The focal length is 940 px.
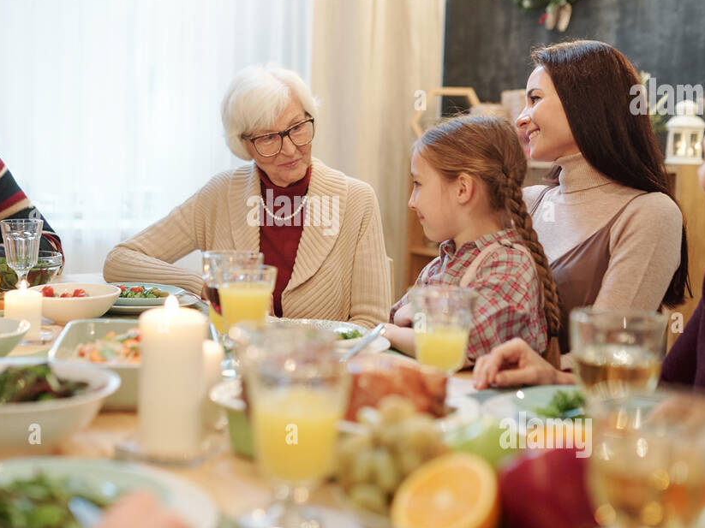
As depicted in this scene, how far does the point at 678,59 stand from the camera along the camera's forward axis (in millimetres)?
4358

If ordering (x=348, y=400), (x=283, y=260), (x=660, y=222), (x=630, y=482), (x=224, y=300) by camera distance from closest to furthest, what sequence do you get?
(x=630, y=482), (x=348, y=400), (x=224, y=300), (x=660, y=222), (x=283, y=260)

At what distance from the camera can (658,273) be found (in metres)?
2.54

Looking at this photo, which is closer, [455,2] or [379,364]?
[379,364]

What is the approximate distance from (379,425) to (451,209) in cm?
153

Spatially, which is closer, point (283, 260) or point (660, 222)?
point (660, 222)

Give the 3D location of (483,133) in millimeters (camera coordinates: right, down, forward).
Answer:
(343, -345, 2486)

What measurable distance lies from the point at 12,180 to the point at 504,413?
7.62ft

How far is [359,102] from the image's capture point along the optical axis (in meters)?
5.22

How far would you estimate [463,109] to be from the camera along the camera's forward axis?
17.6ft

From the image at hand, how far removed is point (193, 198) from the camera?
3.17m

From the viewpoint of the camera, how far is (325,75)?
204 inches

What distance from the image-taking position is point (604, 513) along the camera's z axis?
0.89 meters

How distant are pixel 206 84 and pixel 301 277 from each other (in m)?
2.24

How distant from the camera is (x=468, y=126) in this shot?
250cm

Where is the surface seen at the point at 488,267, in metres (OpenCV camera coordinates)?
(0.33, 0.01, 2.28)

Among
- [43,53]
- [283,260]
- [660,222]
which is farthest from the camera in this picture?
[43,53]

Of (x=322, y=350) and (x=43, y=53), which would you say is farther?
(x=43, y=53)

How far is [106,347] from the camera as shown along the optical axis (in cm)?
155

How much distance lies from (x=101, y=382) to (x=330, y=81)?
4.14 meters

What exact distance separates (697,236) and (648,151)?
1.35 metres

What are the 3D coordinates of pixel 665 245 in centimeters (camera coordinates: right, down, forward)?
(83, -5, 254)

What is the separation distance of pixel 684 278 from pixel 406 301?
78cm
